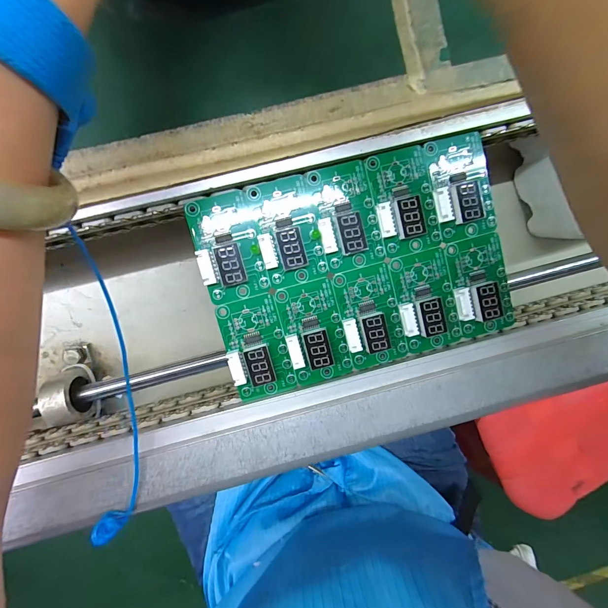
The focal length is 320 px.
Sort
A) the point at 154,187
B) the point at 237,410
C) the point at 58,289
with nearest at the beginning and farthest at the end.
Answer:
1. the point at 154,187
2. the point at 237,410
3. the point at 58,289

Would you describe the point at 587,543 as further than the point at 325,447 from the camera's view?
Yes

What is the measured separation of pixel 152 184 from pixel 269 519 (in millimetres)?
321

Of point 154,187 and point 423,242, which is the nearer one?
point 154,187

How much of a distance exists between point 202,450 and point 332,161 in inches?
7.31

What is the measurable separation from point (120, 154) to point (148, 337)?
175mm

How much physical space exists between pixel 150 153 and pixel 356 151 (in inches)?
4.44

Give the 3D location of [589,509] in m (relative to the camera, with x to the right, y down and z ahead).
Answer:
(0.525, 0.378, 0.586)

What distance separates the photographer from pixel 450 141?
0.635ft

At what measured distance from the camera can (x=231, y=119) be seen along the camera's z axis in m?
0.169

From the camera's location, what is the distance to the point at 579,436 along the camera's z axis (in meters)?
0.549

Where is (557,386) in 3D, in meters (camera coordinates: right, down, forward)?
(0.161, 0.052, 0.202)

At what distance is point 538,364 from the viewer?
0.200m

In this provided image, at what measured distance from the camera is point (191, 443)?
188 millimetres

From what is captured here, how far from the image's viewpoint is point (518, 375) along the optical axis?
20.0cm

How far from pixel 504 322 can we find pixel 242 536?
1.051ft

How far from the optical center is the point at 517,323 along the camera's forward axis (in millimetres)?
212

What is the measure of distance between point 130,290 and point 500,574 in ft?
1.128

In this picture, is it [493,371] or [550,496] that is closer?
[493,371]

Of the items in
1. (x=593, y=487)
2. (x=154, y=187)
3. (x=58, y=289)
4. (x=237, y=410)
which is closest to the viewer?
(x=154, y=187)

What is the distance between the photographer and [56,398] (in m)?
0.245

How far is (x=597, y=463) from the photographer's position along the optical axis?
537 mm

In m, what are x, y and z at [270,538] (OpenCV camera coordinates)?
(-0.032, 0.224, 0.304)
